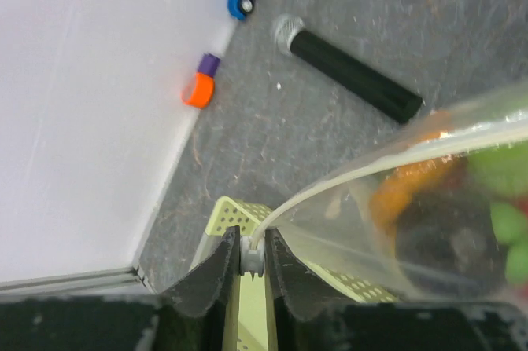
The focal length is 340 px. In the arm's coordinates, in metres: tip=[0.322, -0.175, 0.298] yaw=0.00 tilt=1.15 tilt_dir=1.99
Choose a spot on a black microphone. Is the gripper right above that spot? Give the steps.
Black microphone: at (300, 43)
Where the gripper would land: (435, 227)
Gap right in the image: about -0.143 m
Gap up in the image: about 0.246 m
Image right, in the arm's axes = (cos(yaw), sin(yaw)) = (cos(0.00), sin(0.00)) = (1.000, 0.000)
Image up, in the arm's axes = (-sin(yaw), cos(yaw)) = (0.000, 1.000)
Move = gap right * image right + gap up * image up = -0.143 * (1.000, 0.000) + 0.246 * (0.000, 1.000) = (-0.143, 0.246) m
New position = tip + move = (0.322, -0.175) + (-0.143, 0.246) = (0.179, 0.071) m
Length of the move = sqrt((-0.143)^2 + 0.246^2) = 0.285 m
Lined up (within 0.02 m)? 0.285 >= 0.02, so no
